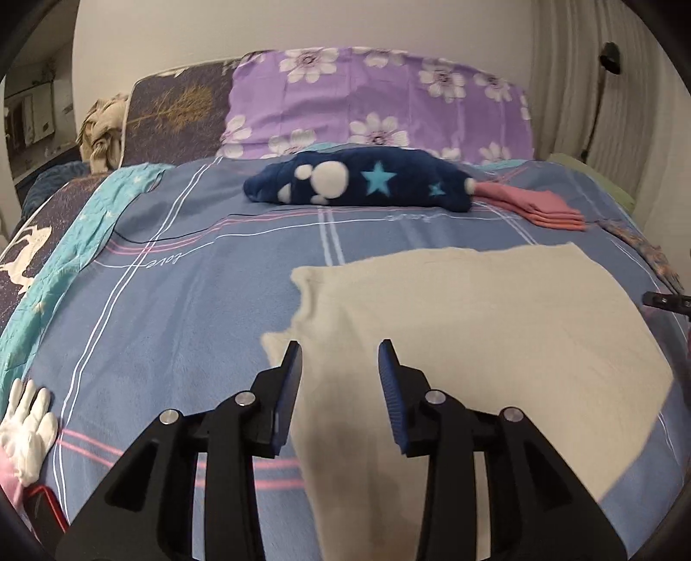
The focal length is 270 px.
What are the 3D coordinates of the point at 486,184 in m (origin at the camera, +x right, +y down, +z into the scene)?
(0.319, -0.213, 0.500)

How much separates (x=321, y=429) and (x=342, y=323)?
8.7 cm

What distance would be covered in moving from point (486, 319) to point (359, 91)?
102.5cm

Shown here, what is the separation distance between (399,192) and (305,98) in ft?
2.48

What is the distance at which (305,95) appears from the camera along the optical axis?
0.84m

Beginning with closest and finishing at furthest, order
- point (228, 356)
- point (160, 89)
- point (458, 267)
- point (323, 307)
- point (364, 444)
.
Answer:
1. point (364, 444)
2. point (228, 356)
3. point (323, 307)
4. point (458, 267)
5. point (160, 89)

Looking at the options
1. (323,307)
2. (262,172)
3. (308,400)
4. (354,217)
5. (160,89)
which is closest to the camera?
(308,400)

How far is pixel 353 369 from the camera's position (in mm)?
178

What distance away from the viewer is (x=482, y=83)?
89.8 cm

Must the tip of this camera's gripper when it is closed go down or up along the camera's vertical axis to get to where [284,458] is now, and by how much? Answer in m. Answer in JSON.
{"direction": "down", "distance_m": 0.074}

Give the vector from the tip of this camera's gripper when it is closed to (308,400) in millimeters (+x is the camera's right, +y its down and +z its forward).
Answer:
(-21, 42, 28)

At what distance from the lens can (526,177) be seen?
2.273 feet

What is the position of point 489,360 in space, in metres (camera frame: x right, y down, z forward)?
(0.116, 0.063, 0.180)

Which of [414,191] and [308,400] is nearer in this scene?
[308,400]

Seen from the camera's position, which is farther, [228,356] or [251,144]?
[251,144]

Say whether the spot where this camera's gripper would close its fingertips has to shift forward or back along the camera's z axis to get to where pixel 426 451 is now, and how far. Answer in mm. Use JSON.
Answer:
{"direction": "back", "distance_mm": 66}

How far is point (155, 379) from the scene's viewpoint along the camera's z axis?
0.18 m

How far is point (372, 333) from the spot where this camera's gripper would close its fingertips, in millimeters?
76

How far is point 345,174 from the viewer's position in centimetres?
40.6

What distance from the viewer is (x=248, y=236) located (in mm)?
332

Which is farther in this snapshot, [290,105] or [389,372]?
[290,105]

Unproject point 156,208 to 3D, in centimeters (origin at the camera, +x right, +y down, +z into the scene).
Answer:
(-36.6, -14.3, 42.0)

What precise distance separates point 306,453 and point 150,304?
255 millimetres

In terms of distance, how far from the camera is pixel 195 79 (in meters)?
0.75

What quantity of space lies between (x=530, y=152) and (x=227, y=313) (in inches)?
58.94

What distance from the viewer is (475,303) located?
228 mm

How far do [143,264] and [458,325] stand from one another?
0.43m
